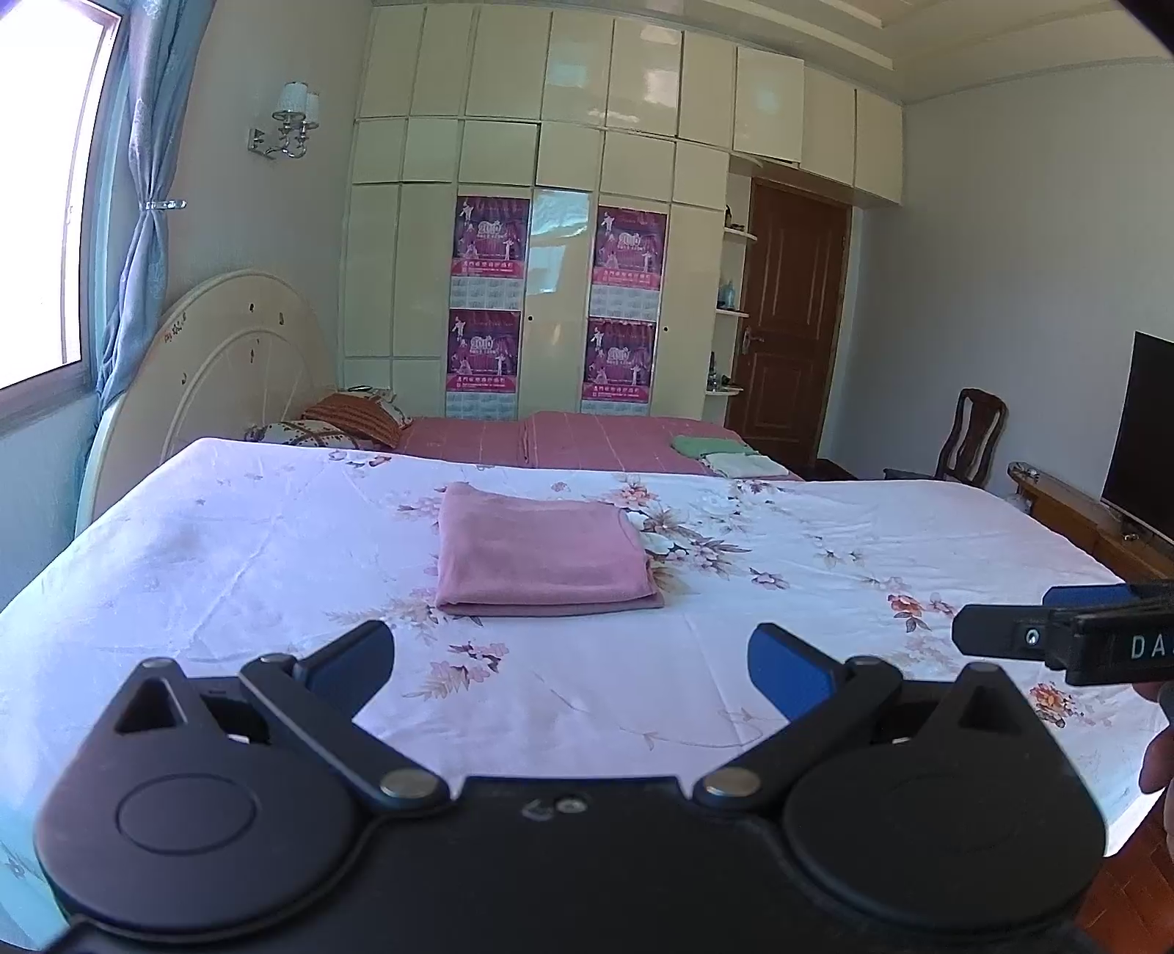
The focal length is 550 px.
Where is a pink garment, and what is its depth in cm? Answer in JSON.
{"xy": [540, 550], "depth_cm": 63.0}
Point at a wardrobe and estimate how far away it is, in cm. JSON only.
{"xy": [558, 257], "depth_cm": 263.5}
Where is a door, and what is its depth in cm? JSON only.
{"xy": [793, 323], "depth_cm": 336.5}
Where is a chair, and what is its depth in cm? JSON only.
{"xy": [969, 433], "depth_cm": 231.4}
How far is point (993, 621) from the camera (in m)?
0.252
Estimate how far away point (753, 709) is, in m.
0.439
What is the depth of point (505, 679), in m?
0.465
